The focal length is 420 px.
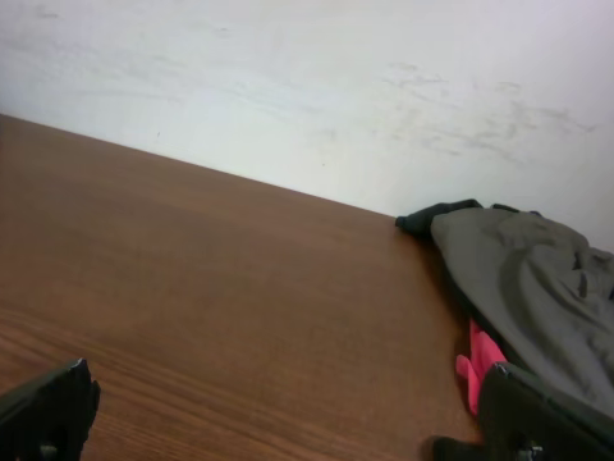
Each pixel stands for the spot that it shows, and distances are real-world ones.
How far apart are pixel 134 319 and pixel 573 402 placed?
1.075 feet

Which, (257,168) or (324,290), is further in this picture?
(257,168)

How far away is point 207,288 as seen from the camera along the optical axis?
393 millimetres

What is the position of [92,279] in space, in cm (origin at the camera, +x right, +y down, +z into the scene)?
(-19.6, 4.5, 36.9)

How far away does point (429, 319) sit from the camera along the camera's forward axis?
1.391ft

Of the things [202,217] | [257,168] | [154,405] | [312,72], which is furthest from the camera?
[257,168]

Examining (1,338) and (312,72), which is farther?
(312,72)

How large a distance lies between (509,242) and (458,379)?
0.715 ft

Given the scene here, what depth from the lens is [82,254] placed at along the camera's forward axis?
39.7cm

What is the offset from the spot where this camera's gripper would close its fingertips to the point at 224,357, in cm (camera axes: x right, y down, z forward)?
(-6.0, 6.6, 22.9)

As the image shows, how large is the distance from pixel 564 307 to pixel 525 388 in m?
0.374

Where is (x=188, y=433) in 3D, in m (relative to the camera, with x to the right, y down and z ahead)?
(-0.076, 0.130, 0.262)

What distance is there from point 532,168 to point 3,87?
2.698 ft

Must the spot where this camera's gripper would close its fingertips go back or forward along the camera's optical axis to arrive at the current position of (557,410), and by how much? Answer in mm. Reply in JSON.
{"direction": "back", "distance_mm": 23}

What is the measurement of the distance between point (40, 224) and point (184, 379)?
25.9 cm

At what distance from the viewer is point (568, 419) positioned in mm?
70

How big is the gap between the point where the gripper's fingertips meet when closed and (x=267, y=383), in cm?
23.2

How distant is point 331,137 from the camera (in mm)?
597

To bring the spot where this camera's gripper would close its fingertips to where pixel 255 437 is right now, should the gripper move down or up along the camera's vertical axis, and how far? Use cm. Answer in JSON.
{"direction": "down", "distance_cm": 10.1}

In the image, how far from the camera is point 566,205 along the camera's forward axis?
58.2cm

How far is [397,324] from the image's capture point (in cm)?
40.6

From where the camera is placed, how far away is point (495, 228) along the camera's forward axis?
1.733 feet

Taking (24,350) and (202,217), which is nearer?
(24,350)

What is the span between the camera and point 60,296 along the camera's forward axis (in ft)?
1.123

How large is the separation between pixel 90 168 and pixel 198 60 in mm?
216

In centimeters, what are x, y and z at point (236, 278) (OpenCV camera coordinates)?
(-7.2, 4.8, 41.6)

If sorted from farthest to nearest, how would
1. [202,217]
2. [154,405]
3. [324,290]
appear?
[202,217], [324,290], [154,405]
